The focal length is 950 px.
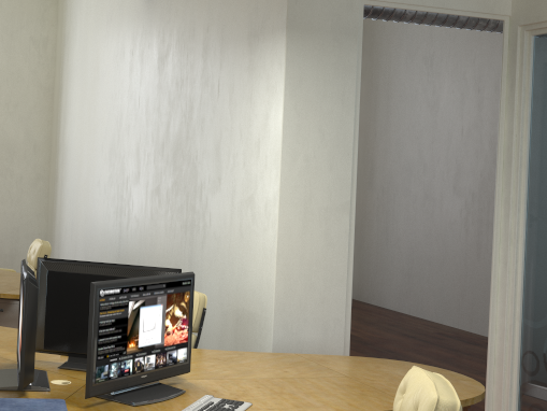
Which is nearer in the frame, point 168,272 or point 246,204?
point 168,272

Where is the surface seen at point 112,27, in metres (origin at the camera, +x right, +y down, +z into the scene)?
(-1.74, -1.92, 10.09)

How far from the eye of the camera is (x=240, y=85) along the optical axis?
700 centimetres

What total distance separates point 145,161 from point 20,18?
178 inches

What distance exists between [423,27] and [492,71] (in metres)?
1.62

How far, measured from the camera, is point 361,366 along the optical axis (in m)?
5.60

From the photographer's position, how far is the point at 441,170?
41.8ft

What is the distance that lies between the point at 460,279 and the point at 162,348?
825 centimetres

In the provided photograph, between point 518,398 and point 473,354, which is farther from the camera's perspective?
point 473,354

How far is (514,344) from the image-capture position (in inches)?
280

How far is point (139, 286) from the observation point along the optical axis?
4405mm

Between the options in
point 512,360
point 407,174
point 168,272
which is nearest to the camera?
point 168,272

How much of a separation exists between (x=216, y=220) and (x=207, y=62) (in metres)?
1.28

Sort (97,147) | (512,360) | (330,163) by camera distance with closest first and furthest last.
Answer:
(330,163) < (512,360) < (97,147)

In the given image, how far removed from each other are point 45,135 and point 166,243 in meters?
4.88

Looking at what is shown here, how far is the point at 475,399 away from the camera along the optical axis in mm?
5043

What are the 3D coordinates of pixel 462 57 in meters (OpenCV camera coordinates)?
(2.35, -1.88, 12.40)

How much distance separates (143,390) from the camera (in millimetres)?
4497

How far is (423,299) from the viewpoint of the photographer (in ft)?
42.7

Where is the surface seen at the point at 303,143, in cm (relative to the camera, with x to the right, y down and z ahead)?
(19, -42, 644)

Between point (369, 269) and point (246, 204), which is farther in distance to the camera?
point (369, 269)

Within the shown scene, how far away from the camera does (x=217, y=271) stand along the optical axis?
23.9 ft

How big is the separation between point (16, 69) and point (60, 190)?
180cm
